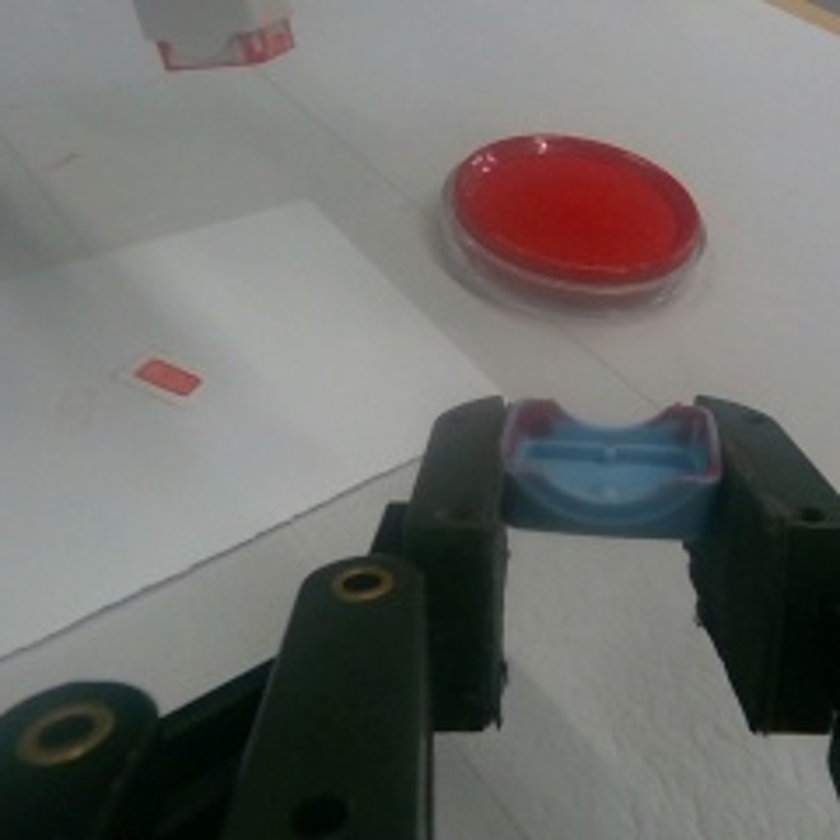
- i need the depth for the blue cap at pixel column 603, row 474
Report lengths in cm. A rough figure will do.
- 8 cm
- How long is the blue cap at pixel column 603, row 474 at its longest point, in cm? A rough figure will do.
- 2 cm
